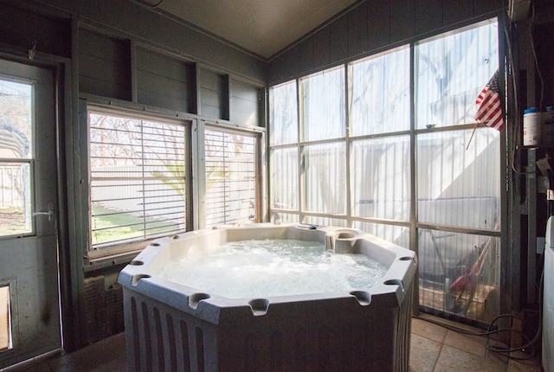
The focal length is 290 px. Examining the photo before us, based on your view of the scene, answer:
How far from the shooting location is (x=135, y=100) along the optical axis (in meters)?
2.38

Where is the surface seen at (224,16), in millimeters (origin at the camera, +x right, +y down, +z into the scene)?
(-497, -1606, 2742)

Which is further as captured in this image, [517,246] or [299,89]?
[299,89]

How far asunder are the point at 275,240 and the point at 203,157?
112cm

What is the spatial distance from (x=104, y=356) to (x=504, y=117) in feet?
10.6

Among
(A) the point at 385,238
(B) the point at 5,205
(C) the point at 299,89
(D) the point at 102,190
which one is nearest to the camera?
(B) the point at 5,205

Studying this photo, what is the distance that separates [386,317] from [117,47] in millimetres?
2673

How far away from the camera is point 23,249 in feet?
6.27

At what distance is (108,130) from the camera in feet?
7.57

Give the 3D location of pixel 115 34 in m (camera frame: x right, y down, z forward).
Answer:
(-1.26, -1.18, 2.25)

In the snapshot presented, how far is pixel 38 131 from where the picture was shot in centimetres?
197

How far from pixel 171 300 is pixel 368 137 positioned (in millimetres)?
2266

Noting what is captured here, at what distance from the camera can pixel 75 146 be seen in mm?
2059

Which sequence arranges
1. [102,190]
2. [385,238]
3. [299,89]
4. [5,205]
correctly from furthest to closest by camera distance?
[299,89]
[385,238]
[102,190]
[5,205]

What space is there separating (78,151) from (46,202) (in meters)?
0.41

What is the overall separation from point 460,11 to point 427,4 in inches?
11.2

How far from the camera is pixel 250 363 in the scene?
109 centimetres

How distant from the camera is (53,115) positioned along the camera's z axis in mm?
2018

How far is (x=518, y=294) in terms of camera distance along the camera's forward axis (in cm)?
204

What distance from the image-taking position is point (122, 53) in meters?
2.37

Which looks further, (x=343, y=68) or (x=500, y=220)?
(x=343, y=68)

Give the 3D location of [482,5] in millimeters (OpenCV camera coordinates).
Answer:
(1505, -1321, 2115)

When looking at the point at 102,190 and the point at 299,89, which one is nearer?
the point at 102,190
